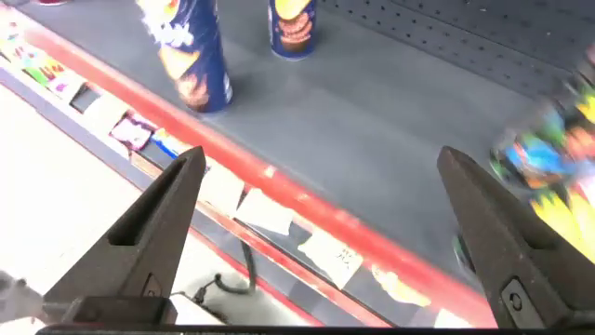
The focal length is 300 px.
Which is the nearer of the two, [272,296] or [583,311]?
[583,311]

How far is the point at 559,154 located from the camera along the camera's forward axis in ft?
0.89

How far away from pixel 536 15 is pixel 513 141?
0.558 ft

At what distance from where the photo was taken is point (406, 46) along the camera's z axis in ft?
1.55

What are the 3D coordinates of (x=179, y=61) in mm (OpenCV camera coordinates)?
(-111, -101, 292)

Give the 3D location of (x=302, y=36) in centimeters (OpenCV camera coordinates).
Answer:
(1.0, -17.9, 41.7)

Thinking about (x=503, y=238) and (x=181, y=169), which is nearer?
(x=503, y=238)

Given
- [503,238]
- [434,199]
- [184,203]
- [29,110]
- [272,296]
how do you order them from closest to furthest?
[503,238] < [184,203] < [434,199] < [272,296] < [29,110]

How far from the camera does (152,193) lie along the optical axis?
9.4 centimetres

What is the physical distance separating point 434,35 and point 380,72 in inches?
3.81

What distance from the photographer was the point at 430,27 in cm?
44.1

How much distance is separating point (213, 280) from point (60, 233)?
717 millimetres

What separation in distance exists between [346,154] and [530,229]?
280mm

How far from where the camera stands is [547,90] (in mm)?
407

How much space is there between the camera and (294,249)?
72.8cm

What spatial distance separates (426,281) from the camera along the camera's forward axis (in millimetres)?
298

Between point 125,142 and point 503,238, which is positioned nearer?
point 503,238

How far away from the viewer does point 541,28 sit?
0.36 m

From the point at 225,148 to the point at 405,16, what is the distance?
1.082ft

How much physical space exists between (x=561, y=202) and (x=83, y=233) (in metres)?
1.56

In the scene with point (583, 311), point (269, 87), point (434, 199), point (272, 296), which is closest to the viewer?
point (583, 311)

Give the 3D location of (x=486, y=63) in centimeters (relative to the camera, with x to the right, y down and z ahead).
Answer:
(27.2, -14.7, 42.7)

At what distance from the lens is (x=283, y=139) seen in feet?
1.21
